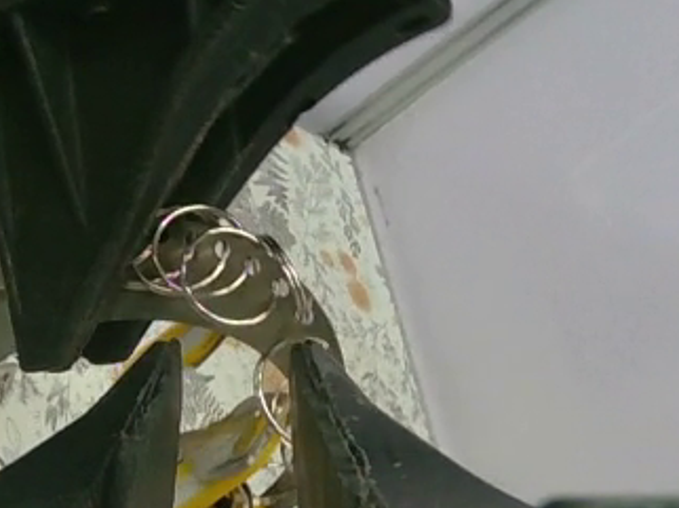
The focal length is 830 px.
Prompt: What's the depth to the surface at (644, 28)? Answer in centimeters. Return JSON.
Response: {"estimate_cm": 89.3}

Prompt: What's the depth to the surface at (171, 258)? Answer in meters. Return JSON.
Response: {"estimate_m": 0.180}

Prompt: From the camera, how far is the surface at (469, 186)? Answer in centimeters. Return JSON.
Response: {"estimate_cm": 98.1}

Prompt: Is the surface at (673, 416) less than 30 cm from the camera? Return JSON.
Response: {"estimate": false}

